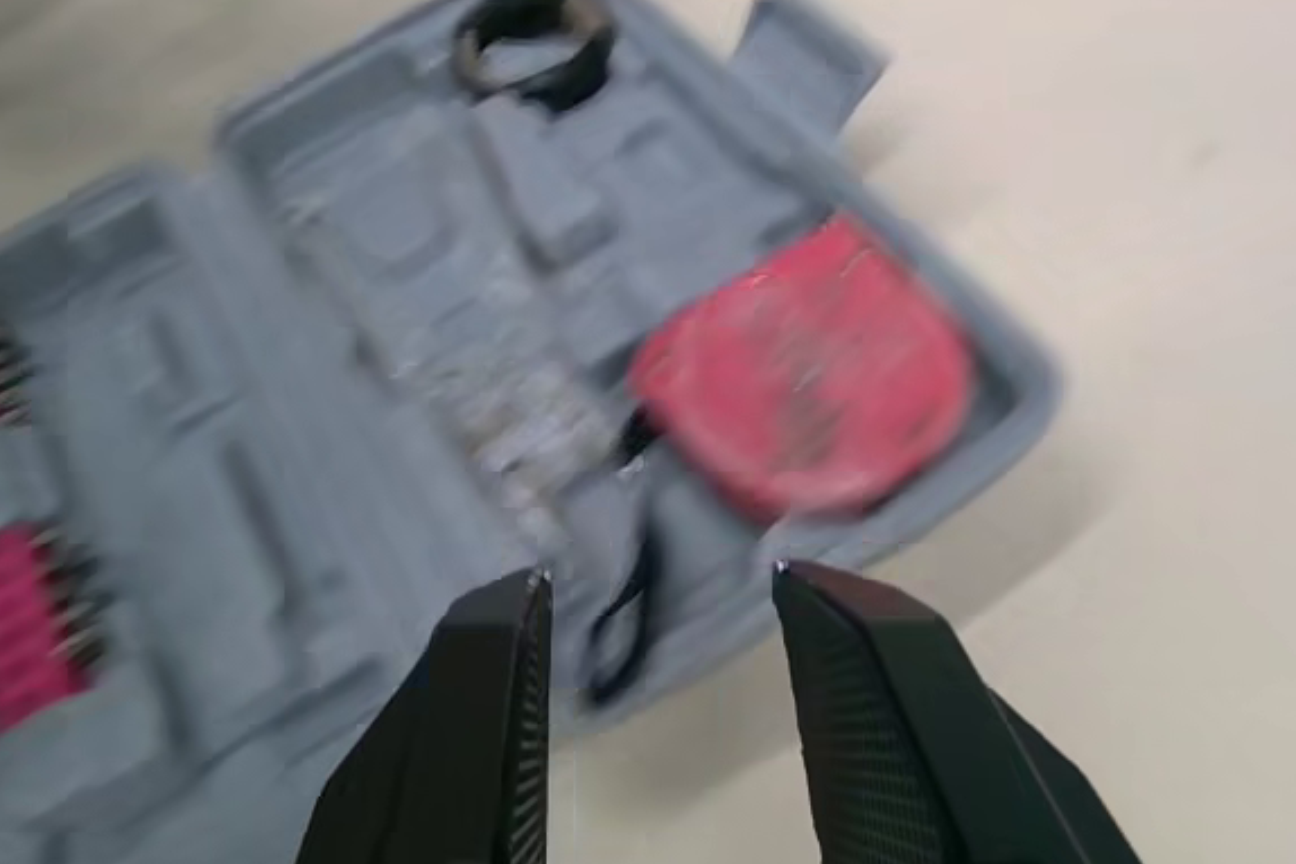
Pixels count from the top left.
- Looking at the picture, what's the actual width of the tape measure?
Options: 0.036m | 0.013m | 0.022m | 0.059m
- 0.059m
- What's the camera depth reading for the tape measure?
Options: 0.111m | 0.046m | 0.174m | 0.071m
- 0.174m
